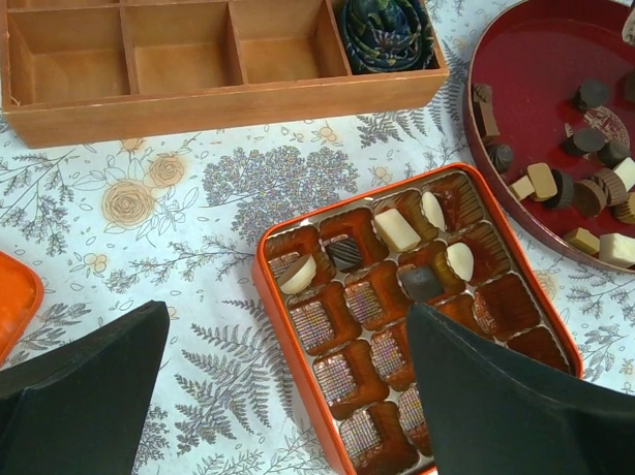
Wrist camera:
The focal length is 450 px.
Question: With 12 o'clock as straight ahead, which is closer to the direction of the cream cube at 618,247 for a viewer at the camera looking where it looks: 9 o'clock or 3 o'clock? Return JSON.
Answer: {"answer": "3 o'clock"}

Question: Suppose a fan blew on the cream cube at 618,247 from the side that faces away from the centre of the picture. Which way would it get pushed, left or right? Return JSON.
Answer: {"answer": "left"}

